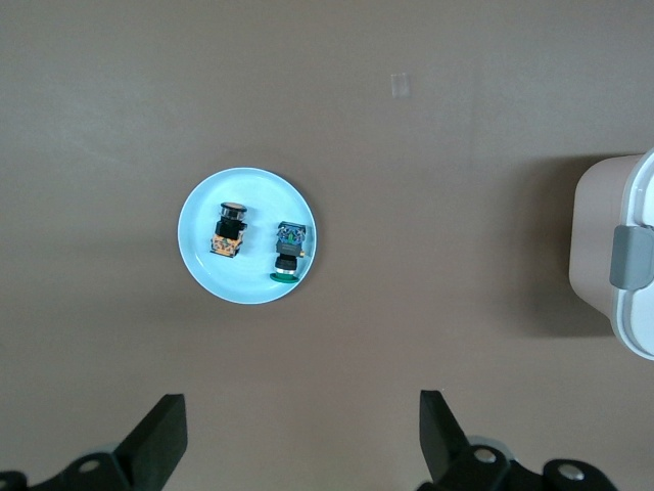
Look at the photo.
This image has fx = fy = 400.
What would you say the width of the light blue plate @ <239, 278> is? Answer: Somewhere near 18.4 centimetres.
